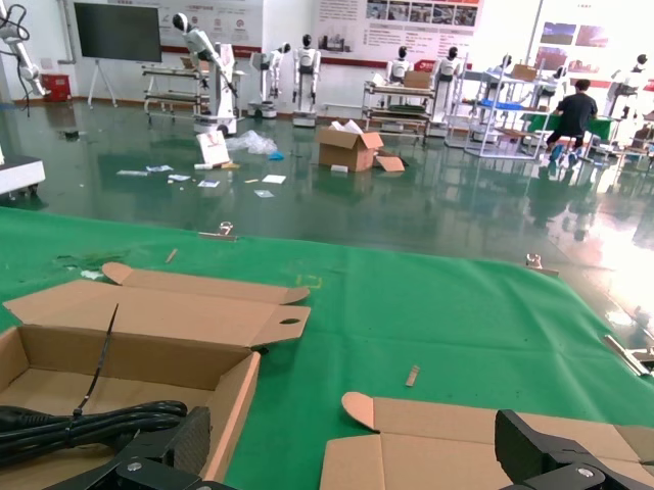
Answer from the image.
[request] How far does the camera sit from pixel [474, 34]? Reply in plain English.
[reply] 17.4 ft, roughly.
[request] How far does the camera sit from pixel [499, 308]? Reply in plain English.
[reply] 1.9 ft, roughly.
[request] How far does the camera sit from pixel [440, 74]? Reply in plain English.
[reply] 17.2 ft, roughly.
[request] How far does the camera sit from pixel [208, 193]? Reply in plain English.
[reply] 11.0 ft, roughly.
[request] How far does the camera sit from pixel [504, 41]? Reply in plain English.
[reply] 17.3 ft, roughly.
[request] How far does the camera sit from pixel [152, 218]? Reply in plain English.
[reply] 9.2 ft, roughly.
